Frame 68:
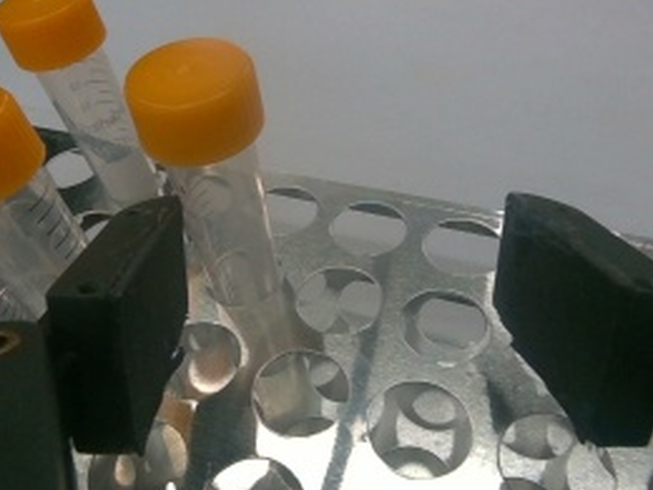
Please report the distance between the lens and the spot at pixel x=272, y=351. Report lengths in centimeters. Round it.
11 centimeters
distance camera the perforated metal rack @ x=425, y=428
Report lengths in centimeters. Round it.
10 centimeters
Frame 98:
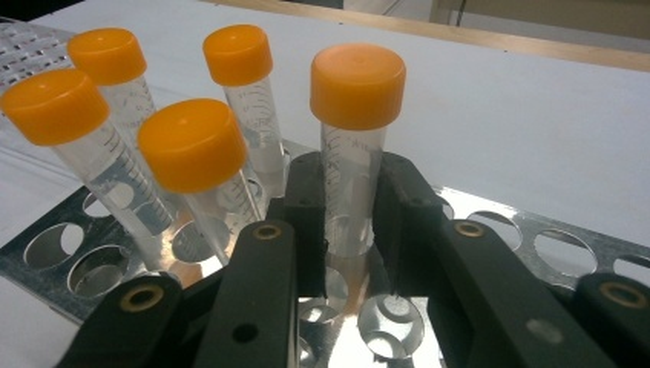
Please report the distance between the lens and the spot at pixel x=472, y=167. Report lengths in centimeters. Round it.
25 centimeters
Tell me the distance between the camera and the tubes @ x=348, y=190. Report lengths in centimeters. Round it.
9 centimeters
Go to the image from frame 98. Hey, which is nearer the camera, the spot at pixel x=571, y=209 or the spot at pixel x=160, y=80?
The spot at pixel x=571, y=209
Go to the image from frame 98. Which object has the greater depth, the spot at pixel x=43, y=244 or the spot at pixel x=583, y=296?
The spot at pixel x=43, y=244
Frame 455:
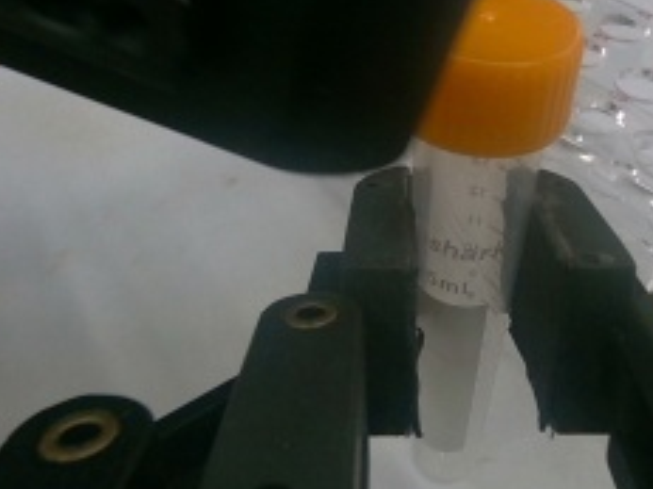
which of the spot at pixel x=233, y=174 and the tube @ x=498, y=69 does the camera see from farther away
The spot at pixel x=233, y=174
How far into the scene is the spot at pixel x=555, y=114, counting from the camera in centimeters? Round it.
7 centimeters
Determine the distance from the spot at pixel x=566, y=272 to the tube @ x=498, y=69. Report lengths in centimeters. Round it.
3 centimeters
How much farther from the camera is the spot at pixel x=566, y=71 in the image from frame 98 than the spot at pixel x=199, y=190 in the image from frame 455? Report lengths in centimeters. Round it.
8 centimeters
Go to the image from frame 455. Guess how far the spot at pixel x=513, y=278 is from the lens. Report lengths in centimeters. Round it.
9 centimeters
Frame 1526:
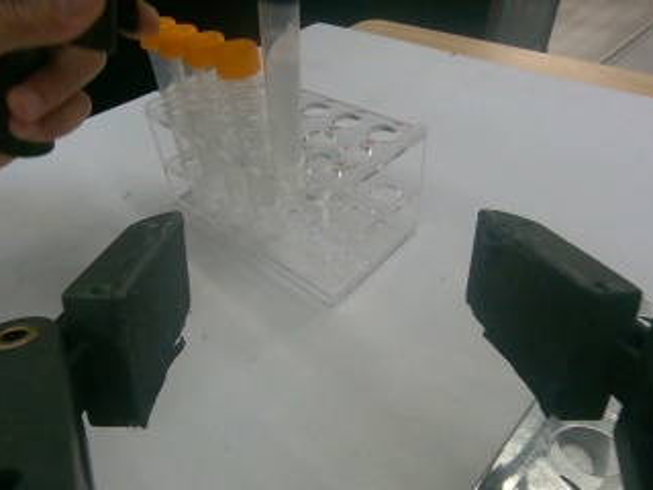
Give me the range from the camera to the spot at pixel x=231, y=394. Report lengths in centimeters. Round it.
21 centimeters
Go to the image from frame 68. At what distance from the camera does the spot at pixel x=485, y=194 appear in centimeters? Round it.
25 centimeters
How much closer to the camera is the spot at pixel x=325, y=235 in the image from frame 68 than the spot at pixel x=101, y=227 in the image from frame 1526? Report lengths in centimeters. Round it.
16 centimeters
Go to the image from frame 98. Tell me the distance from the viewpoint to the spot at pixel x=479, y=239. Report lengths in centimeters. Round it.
7 centimeters
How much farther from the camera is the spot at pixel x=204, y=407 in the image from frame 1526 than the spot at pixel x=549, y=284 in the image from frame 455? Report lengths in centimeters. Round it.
13 centimeters
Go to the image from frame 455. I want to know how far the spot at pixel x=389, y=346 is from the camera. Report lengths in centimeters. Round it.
8 centimeters
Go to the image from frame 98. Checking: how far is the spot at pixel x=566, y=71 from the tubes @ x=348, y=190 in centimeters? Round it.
37 centimeters
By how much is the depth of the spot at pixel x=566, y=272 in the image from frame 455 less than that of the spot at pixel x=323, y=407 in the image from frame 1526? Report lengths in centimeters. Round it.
13 centimeters
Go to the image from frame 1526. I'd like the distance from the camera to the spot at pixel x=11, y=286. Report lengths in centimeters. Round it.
26 centimeters
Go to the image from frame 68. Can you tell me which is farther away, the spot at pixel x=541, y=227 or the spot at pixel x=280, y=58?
The spot at pixel x=280, y=58
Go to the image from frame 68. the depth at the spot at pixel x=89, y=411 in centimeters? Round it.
7 centimeters
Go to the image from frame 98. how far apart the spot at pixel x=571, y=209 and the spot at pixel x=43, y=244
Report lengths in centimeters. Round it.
28 centimeters
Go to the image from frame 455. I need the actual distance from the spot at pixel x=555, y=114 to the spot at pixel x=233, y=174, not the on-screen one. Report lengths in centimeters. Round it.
21 centimeters
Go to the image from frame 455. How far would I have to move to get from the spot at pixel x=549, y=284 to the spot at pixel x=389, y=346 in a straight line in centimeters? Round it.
2 centimeters
